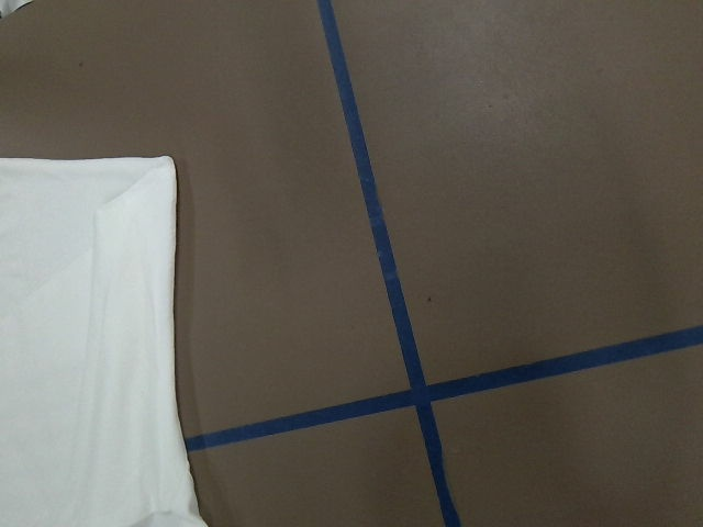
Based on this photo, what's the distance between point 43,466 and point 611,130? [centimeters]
47

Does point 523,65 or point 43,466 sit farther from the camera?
point 43,466

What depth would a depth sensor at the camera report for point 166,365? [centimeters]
37

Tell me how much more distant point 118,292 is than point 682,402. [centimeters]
10

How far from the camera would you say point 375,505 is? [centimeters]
32

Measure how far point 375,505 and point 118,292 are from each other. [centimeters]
24

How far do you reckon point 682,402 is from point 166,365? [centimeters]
33

